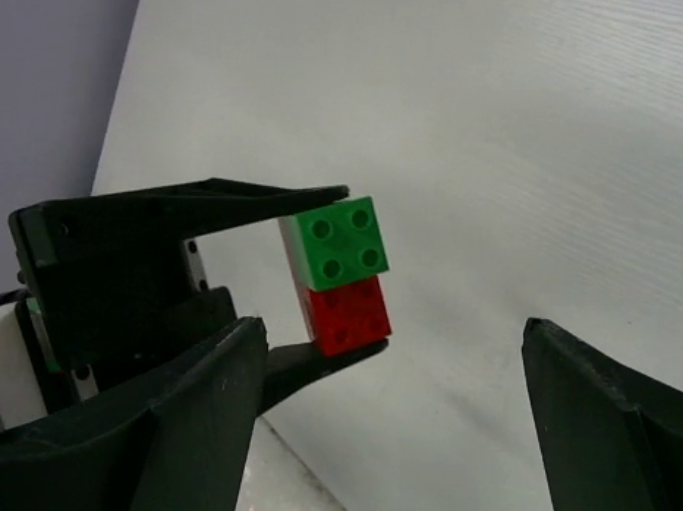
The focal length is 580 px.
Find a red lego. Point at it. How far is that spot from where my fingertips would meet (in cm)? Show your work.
Where the fingertips would meet: at (392, 328), depth ≈ 14.9 cm
Red lego: at (346, 315), depth ≈ 24.8 cm
Ahead = object depth - fingertip depth = 24.8 - 14.9 = 9.9 cm
Right of the fingertips ≈ -2.0 cm
Down from the fingertips ≈ 0.8 cm
Total distance = √(ahead² + right² + down²) = √(9.9² + (-2.0)² + 0.8²) = 10.1 cm
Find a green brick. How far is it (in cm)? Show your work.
Pixel: (333, 242)
Edge pixels: (325, 206), (345, 282)
Apparent size = √((345 - 325)² + (282 - 206)²) = 79 px
Real size ≈ 3.1 cm
Depth = focal length × real size / apparent size = 580 × 3.1 / 79 = 22.8 cm
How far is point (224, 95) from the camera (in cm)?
56.6
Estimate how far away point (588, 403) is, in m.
0.10
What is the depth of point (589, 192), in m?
0.34
